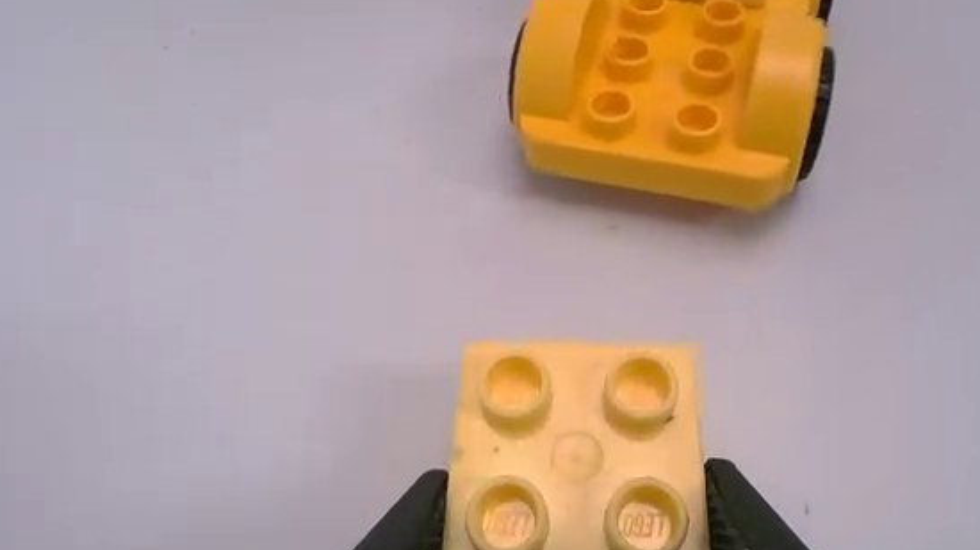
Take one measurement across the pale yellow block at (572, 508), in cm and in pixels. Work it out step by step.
Real size ≈ 3.1 cm
Edge pixels: (448, 508), (704, 508)
Size in the image = 704 - 448 = 256 px
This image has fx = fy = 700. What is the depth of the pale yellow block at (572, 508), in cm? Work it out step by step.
Distance from the camera = focal length × real size / size in the image = 700 × 3.1 / 256 = 8.5 cm
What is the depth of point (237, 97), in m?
0.172
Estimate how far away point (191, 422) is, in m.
0.123
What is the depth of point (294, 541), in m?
0.111
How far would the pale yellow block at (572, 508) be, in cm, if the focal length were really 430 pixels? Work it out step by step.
Distance from the camera = focal length × real size / size in the image = 430 × 3.1 / 256 = 5.2 cm
